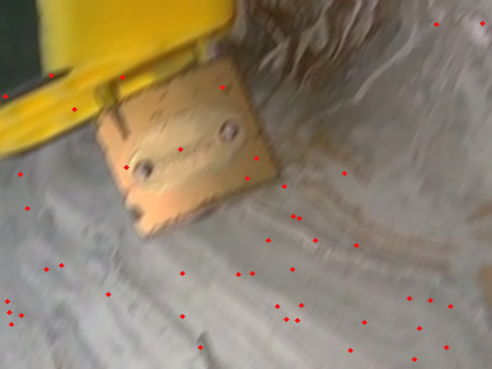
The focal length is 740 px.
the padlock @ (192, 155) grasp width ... 3.0 cm.
